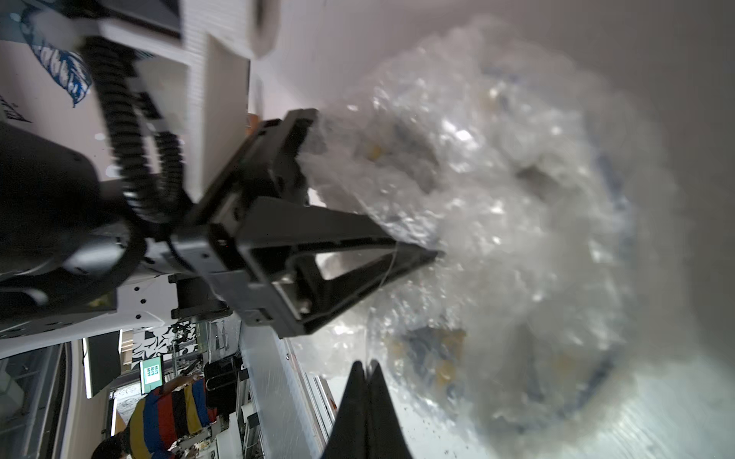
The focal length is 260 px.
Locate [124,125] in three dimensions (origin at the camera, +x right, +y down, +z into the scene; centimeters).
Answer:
(-8.1, -3.2, 8.7)

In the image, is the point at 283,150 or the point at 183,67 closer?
the point at 183,67

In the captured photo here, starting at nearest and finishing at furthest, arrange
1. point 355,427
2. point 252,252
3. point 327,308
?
point 355,427, point 252,252, point 327,308

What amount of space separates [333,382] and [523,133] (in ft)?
1.060

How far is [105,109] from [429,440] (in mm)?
244

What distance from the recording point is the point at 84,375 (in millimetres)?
739

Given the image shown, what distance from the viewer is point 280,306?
11.1 cm

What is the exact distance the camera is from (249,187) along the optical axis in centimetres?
11.9

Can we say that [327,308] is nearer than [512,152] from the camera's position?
No

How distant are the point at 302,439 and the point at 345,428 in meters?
0.451

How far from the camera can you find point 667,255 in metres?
0.078

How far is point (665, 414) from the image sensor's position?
89mm

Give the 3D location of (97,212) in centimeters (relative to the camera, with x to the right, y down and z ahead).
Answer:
(-11.9, -0.6, 11.4)

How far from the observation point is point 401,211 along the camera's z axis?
3.59 inches

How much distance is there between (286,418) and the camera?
48.0 cm

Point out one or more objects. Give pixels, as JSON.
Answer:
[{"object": "bowl", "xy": [433, 349]}]

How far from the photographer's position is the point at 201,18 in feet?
0.248

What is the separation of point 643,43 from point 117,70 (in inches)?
6.73
